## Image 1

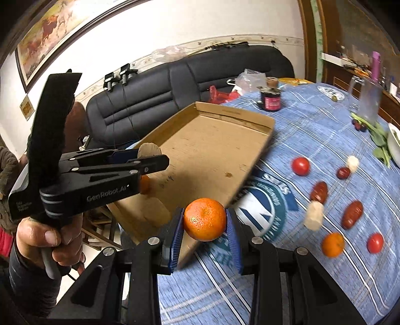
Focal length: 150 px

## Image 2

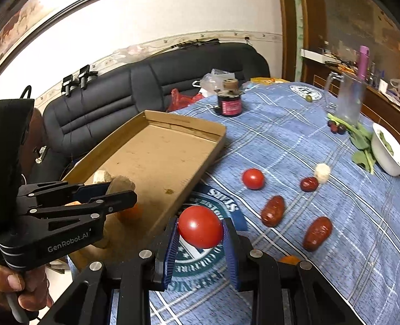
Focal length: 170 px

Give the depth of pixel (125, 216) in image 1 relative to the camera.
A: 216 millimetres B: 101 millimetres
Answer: A: 216 millimetres
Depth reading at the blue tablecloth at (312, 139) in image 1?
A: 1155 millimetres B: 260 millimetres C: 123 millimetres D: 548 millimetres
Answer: B: 260 millimetres
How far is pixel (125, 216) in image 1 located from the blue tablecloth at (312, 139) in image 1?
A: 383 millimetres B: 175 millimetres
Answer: A: 383 millimetres
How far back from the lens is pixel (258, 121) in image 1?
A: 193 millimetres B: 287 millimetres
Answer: B: 287 millimetres
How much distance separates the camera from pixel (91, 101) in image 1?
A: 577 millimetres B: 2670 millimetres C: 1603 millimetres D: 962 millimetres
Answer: D: 962 millimetres
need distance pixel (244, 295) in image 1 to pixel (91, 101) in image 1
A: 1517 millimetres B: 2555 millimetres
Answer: A: 1517 millimetres
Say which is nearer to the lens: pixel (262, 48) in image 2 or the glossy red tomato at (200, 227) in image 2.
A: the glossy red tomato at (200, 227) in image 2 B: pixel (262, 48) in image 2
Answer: A: the glossy red tomato at (200, 227) in image 2
